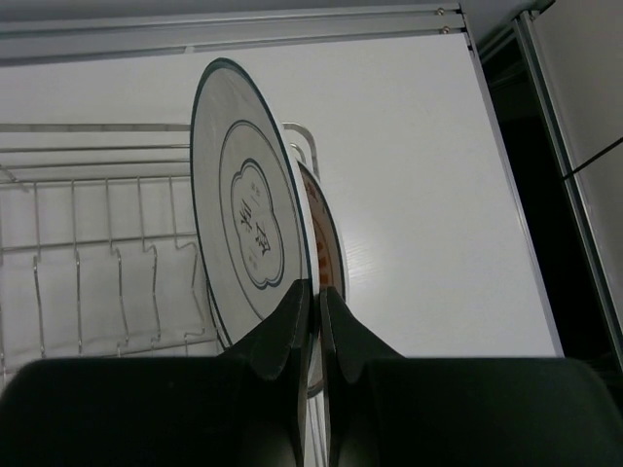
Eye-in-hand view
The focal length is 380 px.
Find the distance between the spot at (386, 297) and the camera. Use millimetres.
468
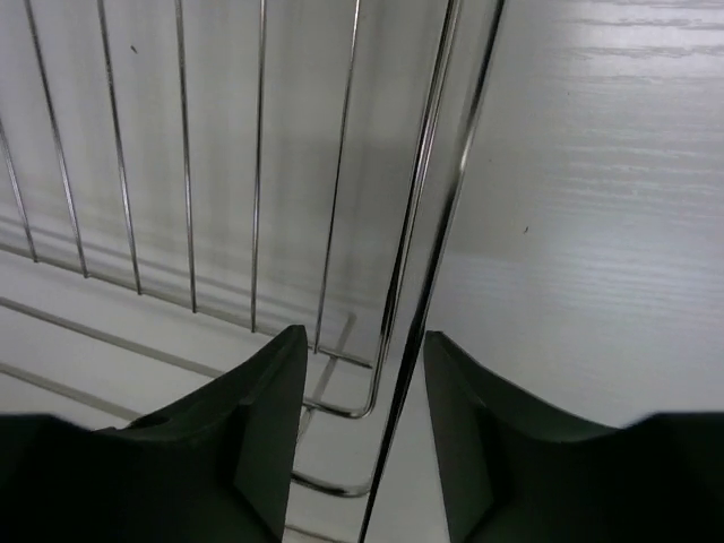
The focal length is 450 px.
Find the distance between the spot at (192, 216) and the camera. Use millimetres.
208
